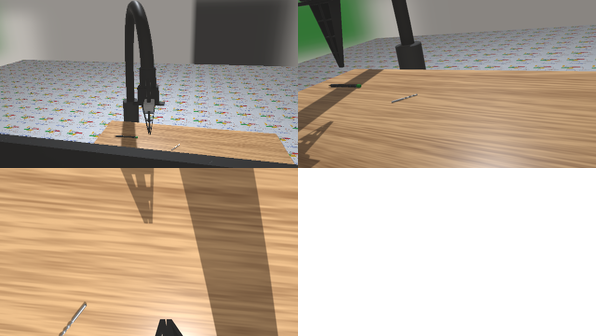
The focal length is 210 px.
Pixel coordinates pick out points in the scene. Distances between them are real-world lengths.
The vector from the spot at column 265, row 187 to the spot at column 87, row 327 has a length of 227 mm.
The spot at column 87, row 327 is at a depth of 223 mm.
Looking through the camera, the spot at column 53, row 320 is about 223 mm away.
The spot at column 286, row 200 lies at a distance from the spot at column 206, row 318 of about 139 mm.
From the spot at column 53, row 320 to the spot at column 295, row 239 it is 261 mm.
